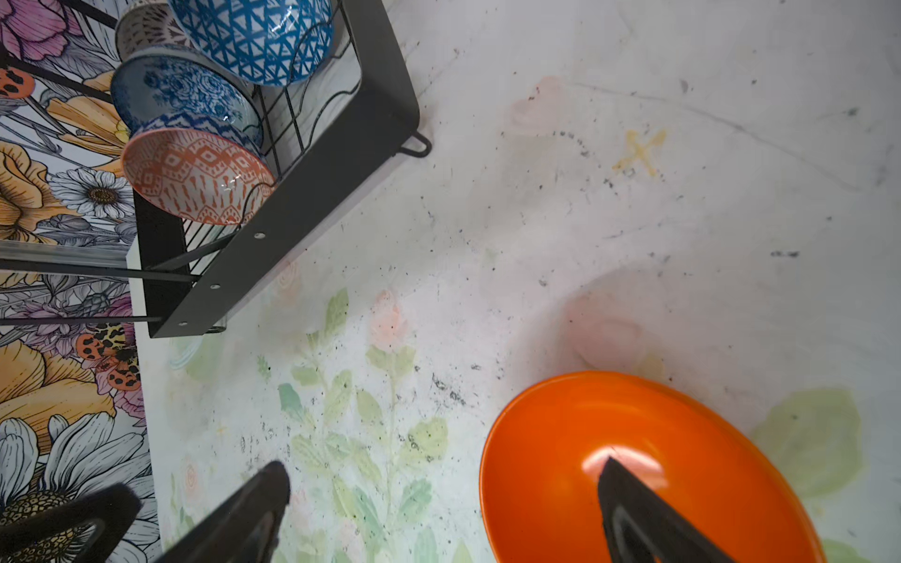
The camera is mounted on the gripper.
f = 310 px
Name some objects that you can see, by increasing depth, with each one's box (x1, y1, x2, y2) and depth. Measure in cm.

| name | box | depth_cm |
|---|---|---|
| orange plastic bowl | [480, 372, 825, 563] | 15.8 |
| blue patterned bowl | [168, 0, 333, 86] | 29.2 |
| blue patterned bowl | [110, 45, 263, 146] | 30.7 |
| black metal dish rack | [0, 0, 431, 337] | 32.3 |
| orange patterned bowl | [122, 113, 275, 225] | 33.0 |

